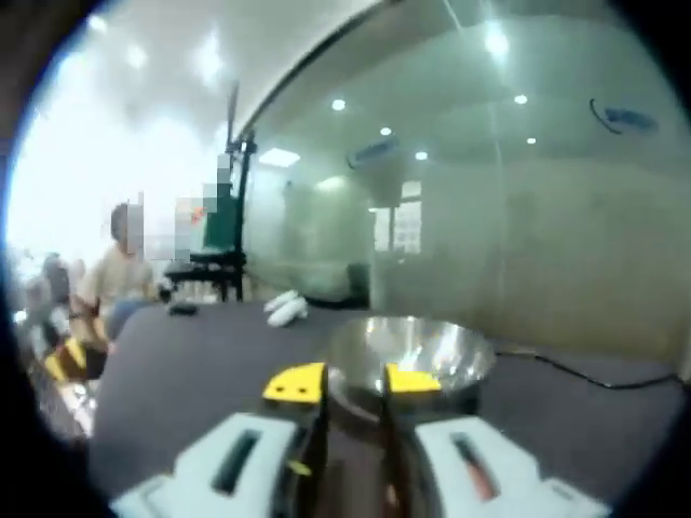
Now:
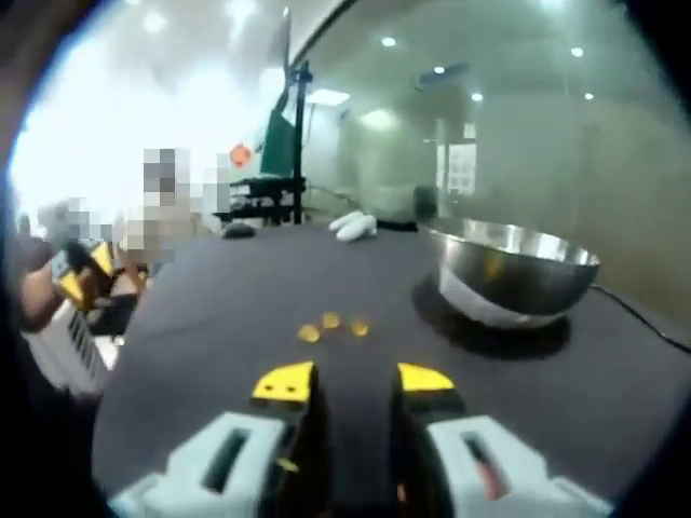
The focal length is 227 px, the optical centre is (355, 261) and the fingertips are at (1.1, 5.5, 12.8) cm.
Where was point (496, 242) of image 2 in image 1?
[396, 337]
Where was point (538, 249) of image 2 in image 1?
[440, 341]
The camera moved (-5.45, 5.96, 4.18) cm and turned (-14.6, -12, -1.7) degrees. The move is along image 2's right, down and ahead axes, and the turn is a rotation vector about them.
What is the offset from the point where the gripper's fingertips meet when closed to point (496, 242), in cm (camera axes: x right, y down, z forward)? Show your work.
In image 1: (396, 337)
Lens distortion: too large to triangulate
Depth by eye ≈ 25.4 cm
Right of the camera ≈ 18.2 cm
Down from the camera ≈ -2.6 cm
From the fingertips = (right, down, depth) - fingertips = (18.2, -2.6, 25.4) - (1.1, 5.5, 12.8) = (17.1, -8.1, 12.6) cm
If I closed now, would that point be between the fingertips? no
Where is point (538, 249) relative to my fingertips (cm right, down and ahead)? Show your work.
In image 1: (440, 341)
Lens distortion: too large to triangulate
Depth by eye ≈ 21.8 cm
Right of the camera ≈ 23.0 cm
Down from the camera ≈ -1.5 cm
From the fingertips = (right, down, depth) - fingertips = (23.0, -1.5, 21.8) - (1.1, 5.5, 12.8) = (21.9, -7.0, 9.0) cm
If I closed now, would that point be between the fingertips? no
